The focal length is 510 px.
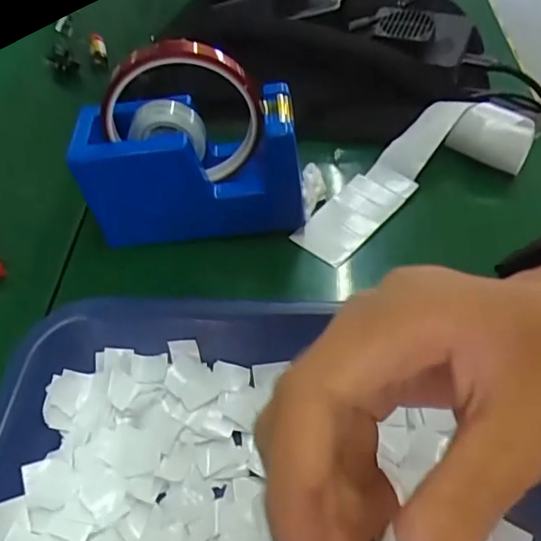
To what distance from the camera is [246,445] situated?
0.817ft

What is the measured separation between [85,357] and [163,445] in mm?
63

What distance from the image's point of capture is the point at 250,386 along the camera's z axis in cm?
26.7

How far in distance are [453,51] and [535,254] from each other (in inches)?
9.83

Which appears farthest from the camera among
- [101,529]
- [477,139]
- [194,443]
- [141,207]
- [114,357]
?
[477,139]

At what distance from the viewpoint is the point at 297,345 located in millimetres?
267

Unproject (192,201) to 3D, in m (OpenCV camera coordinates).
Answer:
(-0.047, -0.041, 0.309)

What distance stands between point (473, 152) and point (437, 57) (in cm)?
7.9

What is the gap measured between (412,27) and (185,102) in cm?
19.6

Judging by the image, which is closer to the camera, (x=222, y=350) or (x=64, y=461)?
(x=64, y=461)

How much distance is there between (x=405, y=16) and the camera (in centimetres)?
39.5

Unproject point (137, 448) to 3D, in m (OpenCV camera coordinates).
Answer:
(-0.064, 0.085, 0.245)

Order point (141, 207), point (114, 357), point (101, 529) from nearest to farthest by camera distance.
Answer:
point (101, 529) < point (114, 357) < point (141, 207)

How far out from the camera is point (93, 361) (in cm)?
27.0

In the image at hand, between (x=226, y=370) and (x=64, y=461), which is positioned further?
(x=226, y=370)

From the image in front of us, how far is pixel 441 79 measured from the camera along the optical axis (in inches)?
15.07

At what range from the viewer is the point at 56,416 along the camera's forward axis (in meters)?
0.250

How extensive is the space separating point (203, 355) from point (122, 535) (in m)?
0.090

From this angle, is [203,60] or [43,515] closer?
[43,515]

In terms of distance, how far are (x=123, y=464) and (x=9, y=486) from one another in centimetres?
4.8

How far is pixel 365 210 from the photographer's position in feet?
1.124

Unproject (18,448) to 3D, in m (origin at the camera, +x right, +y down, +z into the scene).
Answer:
(-0.113, 0.080, 0.231)

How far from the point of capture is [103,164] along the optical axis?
0.933 feet
